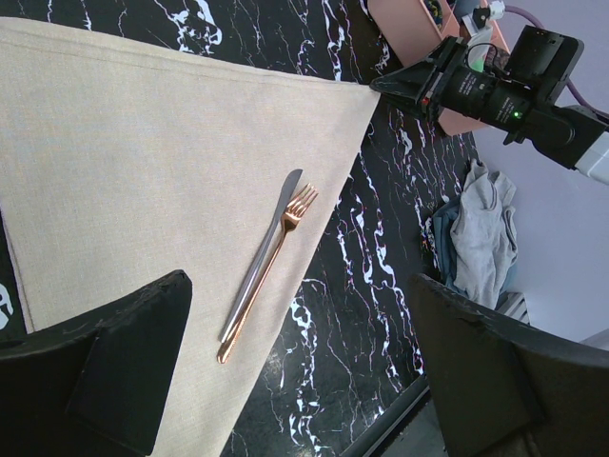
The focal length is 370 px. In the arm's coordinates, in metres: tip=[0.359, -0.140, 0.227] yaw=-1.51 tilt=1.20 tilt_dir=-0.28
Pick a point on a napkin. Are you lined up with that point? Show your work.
Napkin: at (148, 156)
Spot straight below the gripper: (137, 293)
Error right in the picture ≈ -0.003 m
Error up in the picture ≈ 0.119 m
Picture right, in the arm's axes = (cos(yaw), sin(yaw)) = (cos(-1.51), sin(-1.51)) = (0.061, -0.998)
Picture up, in the arm's axes = (-sin(yaw), cos(yaw)) = (0.998, 0.061)
Move = error right × picture right + error up × picture up = -0.003 × (0.061, -0.998) + 0.119 × (0.998, 0.061) = (0.119, 0.010) m
Target = tip + move = (0.359, -0.140) + (0.119, 0.010) = (0.478, -0.130) m
Length of the move = √(0.119² + 0.010²) = 0.119 m
Lined up (within 0.02 m)? 0.119 ≥ 0.02, so no
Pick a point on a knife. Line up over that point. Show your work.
Knife: at (292, 178)
Spot straight below the gripper: (137, 293)
Error right in the picture ≈ 0.158 m
Error up in the picture ≈ 0.138 m
Picture right, in the arm's axes = (cos(yaw), sin(yaw)) = (cos(-1.51), sin(-1.51)) = (0.061, -0.998)
Picture up, in the arm's axes = (-sin(yaw), cos(yaw)) = (0.998, 0.061)
Move = error right × picture right + error up × picture up = 0.158 × (0.061, -0.998) + 0.138 × (0.998, 0.061) = (0.147, -0.149) m
Target = tip + move = (0.359, -0.140) + (0.147, -0.149) = (0.506, -0.289) m
Length of the move = √(0.147² + (-0.149)²) = 0.209 m
Already lined up (within 0.02 m)? 0.209 ≥ 0.02, so no
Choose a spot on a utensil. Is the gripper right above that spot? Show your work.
Utensil: at (301, 202)
Spot straight below the gripper: (137, 293)
Error right in the picture ≈ 0.170 m
Error up in the picture ≈ 0.111 m
Picture right, in the arm's axes = (cos(yaw), sin(yaw)) = (cos(-1.51), sin(-1.51)) = (0.061, -0.998)
Picture up, in the arm's axes = (-sin(yaw), cos(yaw)) = (0.998, 0.061)
Move = error right × picture right + error up × picture up = 0.170 × (0.061, -0.998) + 0.111 × (0.998, 0.061) = (0.121, -0.163) m
Target = tip + move = (0.359, -0.140) + (0.121, -0.163) = (0.480, -0.303) m
Length of the move = √(0.121² + (-0.163)²) = 0.203 m
Lined up (within 0.02 m)? 0.203 ≥ 0.02, so no
